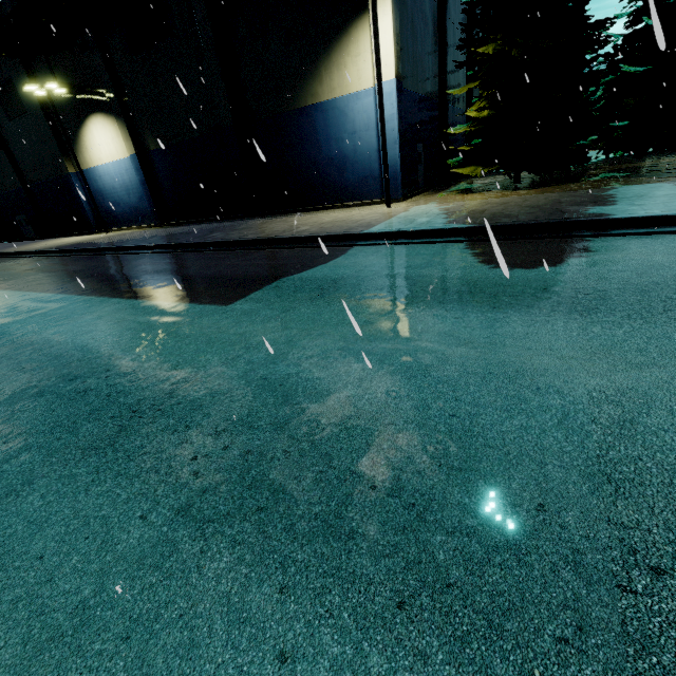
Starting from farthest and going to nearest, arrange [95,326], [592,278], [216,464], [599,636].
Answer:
1. [95,326]
2. [592,278]
3. [216,464]
4. [599,636]

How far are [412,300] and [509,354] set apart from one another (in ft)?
6.42

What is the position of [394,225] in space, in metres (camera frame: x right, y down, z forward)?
(1.68, -3.34, 10.02)

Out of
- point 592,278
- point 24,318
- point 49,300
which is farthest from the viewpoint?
point 49,300

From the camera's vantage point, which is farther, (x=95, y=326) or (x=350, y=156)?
(x=350, y=156)

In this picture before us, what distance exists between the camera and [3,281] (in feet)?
42.5

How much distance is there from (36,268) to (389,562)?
19.4 m

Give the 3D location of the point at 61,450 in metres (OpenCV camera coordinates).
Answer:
(-2.50, 1.02, 3.05)

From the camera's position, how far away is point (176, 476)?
2.56 m

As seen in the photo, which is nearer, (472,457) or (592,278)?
(472,457)

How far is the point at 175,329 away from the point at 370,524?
4659 millimetres

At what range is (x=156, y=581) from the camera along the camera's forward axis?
1877 mm

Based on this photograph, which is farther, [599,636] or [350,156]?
[350,156]

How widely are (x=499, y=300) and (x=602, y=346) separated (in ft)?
5.03

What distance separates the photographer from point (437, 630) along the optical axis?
4.94 ft

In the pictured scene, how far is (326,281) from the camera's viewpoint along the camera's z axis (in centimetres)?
671

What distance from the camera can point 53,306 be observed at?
8078mm

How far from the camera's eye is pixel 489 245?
7402 mm

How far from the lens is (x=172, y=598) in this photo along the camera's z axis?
1786 millimetres

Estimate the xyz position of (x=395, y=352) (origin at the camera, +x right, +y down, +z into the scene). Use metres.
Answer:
(0.64, 0.16, 3.79)

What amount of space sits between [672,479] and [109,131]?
35.0 m

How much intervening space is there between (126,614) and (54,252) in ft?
79.0

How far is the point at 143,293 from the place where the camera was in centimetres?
803
